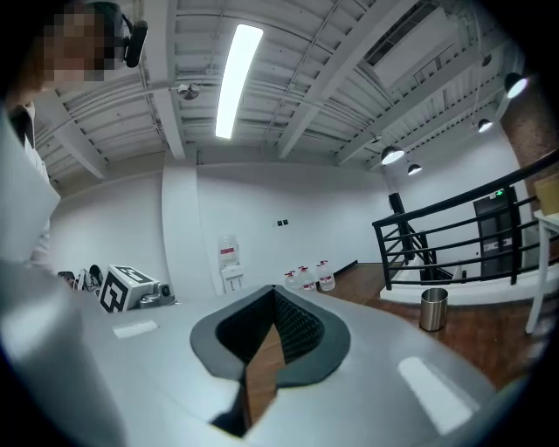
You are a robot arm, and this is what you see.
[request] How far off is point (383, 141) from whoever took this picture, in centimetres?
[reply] 301.0 cm
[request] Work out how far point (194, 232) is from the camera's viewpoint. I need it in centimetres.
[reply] 163.0 cm
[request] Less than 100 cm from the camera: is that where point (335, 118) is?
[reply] No
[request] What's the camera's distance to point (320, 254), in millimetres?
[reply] 2579 mm
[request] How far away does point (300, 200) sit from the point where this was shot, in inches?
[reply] 105.4 in
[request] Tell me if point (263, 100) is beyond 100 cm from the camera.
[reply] Yes
